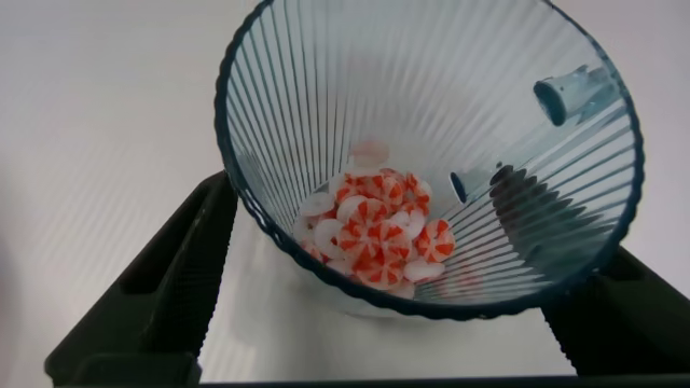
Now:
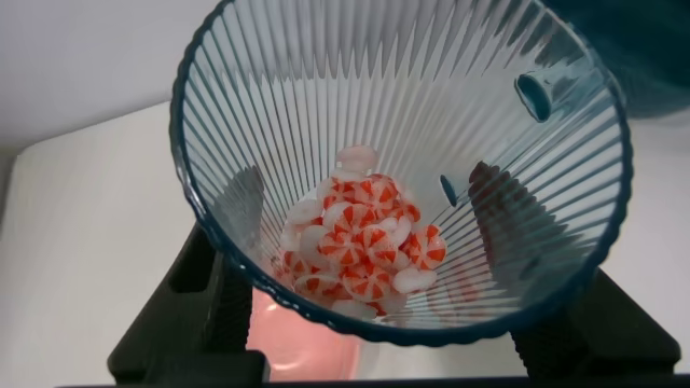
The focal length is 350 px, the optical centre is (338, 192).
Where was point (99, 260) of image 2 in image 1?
out of view
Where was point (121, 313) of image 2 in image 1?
out of view
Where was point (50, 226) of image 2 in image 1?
out of view
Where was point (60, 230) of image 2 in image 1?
out of view
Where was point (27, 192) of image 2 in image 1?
out of view
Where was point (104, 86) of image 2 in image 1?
out of view
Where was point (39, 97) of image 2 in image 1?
out of view
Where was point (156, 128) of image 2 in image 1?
out of view
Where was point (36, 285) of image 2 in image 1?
out of view
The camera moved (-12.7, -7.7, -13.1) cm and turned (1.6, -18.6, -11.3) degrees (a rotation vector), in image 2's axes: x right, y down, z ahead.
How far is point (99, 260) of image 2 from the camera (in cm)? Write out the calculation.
Match in image 1: out of view, so can't triangulate
Depth: about 38.1 cm
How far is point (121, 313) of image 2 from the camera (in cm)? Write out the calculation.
Match in image 1: out of view, so can't triangulate
Depth: about 35.1 cm
